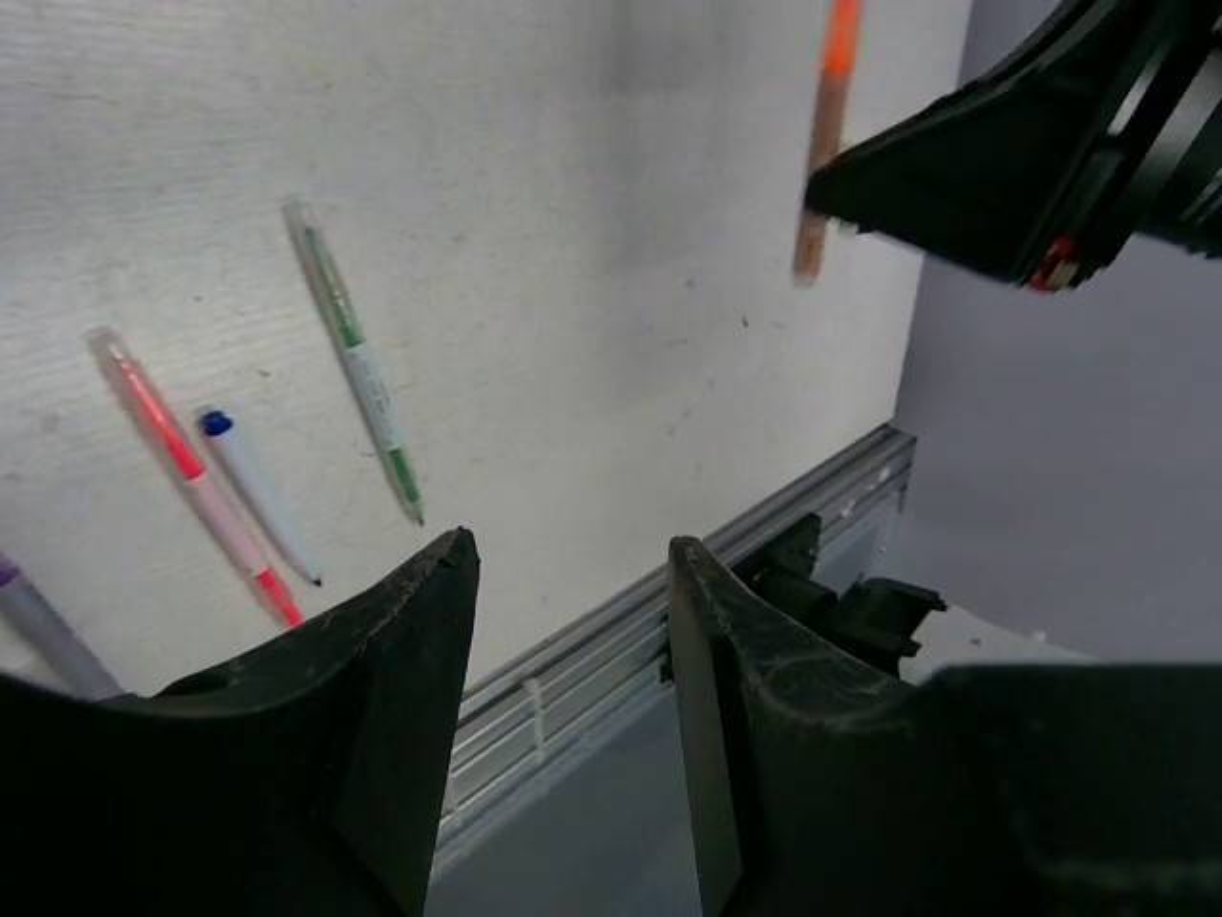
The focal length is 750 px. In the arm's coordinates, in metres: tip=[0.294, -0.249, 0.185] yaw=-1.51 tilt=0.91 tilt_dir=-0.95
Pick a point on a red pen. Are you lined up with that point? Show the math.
Red pen: at (138, 392)
Going straight down, the gripper lands at: (215, 365)
Offset right in the picture ≈ -0.026 m
Offset up in the picture ≈ -0.001 m
Picture right, in the arm's axes = (cos(yaw), sin(yaw)) = (cos(-1.51), sin(-1.51)) = (0.061, -0.998)
Picture up, in the arm's axes = (-sin(yaw), cos(yaw)) = (0.998, 0.061)
Move = offset right × picture right + offset up × picture up = -0.026 × (0.061, -0.998) + (-0.001) × (0.998, 0.061) = (-0.003, 0.026) m
Goal = tip + move = (0.294, -0.249) + (-0.003, 0.026) = (0.291, -0.223) m
Distance to move = √((-0.003)² + 0.026²) = 0.026 m
Lined up (within 0.02 m)? 0.026 ≥ 0.02, so no
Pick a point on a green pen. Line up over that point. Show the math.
Green pen: at (319, 268)
Going straight down, the gripper lands at: (215, 365)
Offset right in the picture ≈ 0.040 m
Offset up in the picture ≈ 0.028 m
Picture right, in the arm's axes = (cos(yaw), sin(yaw)) = (cos(-1.51), sin(-1.51)) = (0.061, -0.998)
Picture up, in the arm's axes = (-sin(yaw), cos(yaw)) = (0.998, 0.061)
Move = offset right × picture right + offset up × picture up = 0.040 × (0.061, -0.998) + 0.028 × (0.998, 0.061) = (0.030, -0.038) m
Goal = tip + move = (0.294, -0.249) + (0.030, -0.038) = (0.324, -0.287) m
Distance to move = √(0.030² + (-0.038)²) = 0.048 m
Lined up before moving (within 0.02 m)? 0.048 ≥ 0.02, so no
